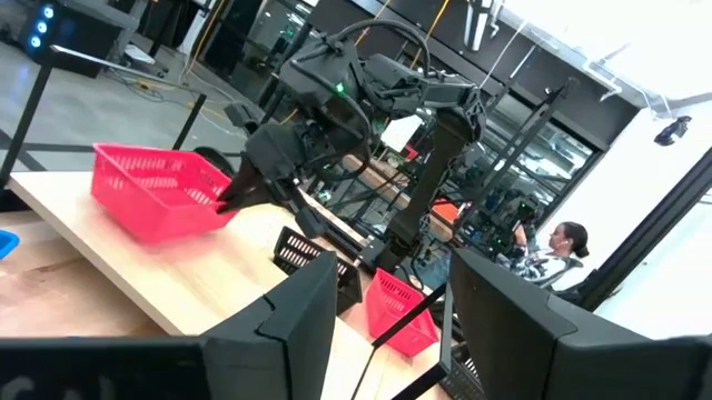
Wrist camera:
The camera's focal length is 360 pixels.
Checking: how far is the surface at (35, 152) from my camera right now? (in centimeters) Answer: It's about 179.8 cm away.
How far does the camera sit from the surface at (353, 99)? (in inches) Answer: Its depth is about 14.9 in.
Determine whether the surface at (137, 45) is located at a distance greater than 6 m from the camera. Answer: nope
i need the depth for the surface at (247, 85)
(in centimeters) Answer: I'd say 470.7 cm.
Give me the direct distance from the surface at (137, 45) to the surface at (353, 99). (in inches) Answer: My estimate is 192.8 in.
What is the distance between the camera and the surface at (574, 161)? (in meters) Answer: The camera is 4.663 m from the surface at (574, 161).
